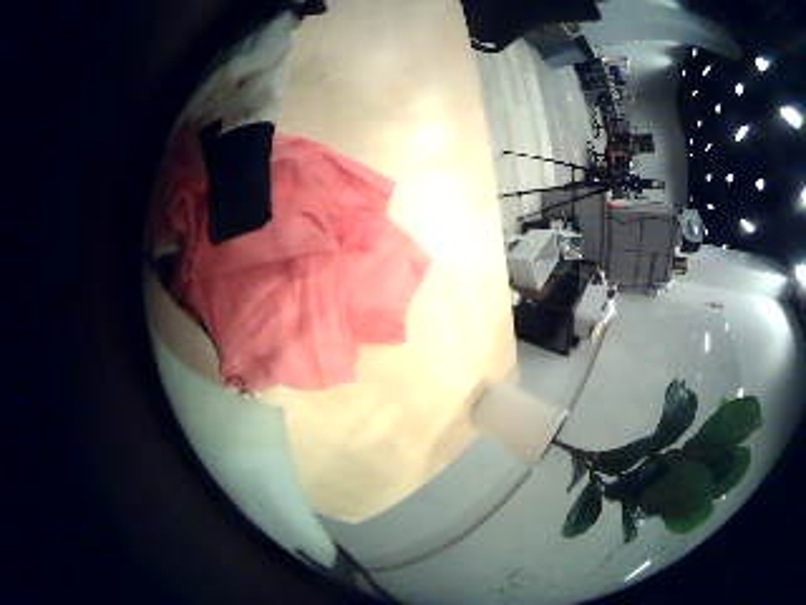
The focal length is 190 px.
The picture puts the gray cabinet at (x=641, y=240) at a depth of 57.0 inches.
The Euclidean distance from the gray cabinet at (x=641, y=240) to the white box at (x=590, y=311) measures 41.7 inches.
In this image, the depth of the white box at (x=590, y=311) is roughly 40.8 inches.
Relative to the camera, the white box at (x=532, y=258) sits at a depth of 47.8 inches.
